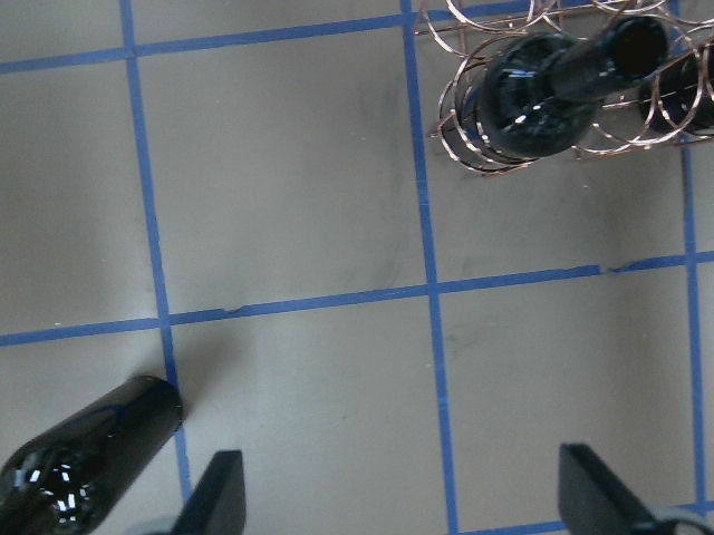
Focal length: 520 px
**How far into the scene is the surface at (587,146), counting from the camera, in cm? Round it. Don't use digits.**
Forty-six centimetres.

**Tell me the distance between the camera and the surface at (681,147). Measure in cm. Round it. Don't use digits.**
Forty-six centimetres.

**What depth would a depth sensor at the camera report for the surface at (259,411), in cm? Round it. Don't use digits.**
Forty-seven centimetres.

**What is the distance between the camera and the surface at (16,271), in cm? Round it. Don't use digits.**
Forty-six centimetres.

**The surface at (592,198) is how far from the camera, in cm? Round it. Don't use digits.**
Forty-six centimetres.

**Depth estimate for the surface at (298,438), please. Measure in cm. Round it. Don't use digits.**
Forty-eight centimetres.

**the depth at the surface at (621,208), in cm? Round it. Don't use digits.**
Forty-seven centimetres.

